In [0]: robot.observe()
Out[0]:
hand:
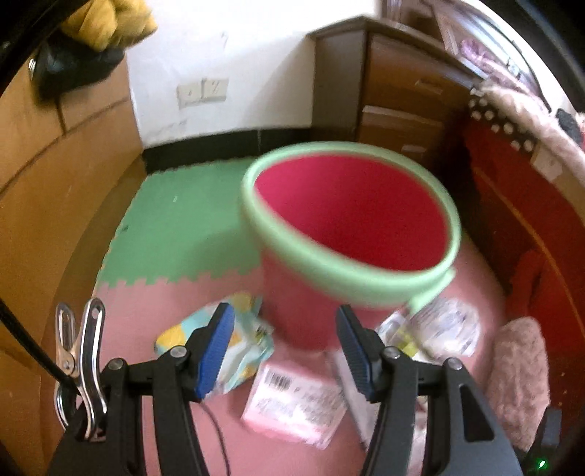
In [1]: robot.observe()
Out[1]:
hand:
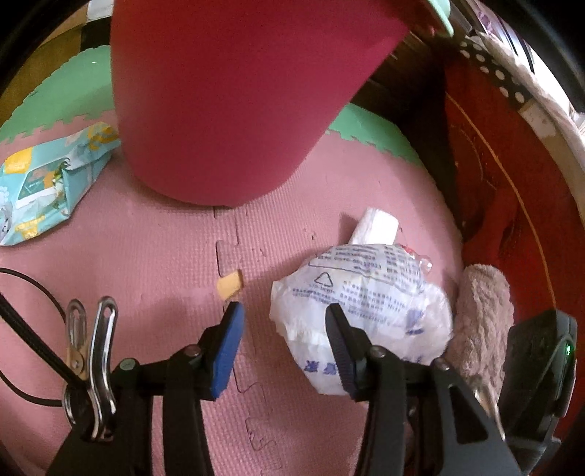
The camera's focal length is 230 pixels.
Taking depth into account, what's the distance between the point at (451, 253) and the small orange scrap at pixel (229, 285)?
0.444 m
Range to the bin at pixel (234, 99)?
0.095 m
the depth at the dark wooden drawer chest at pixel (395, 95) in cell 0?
0.387 m
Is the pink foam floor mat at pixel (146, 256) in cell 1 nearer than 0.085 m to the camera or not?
nope
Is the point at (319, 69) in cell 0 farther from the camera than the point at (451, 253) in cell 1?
yep
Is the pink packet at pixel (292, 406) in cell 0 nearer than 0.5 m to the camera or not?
yep
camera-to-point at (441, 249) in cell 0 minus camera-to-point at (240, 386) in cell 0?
-0.110 m
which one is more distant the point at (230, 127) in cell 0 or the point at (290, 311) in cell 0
the point at (230, 127) in cell 0
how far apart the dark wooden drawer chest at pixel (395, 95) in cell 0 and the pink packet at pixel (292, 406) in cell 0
0.644 m
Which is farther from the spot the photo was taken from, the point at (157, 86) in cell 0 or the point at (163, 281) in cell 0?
the point at (157, 86) in cell 0
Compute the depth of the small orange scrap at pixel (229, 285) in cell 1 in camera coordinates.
0.190 m
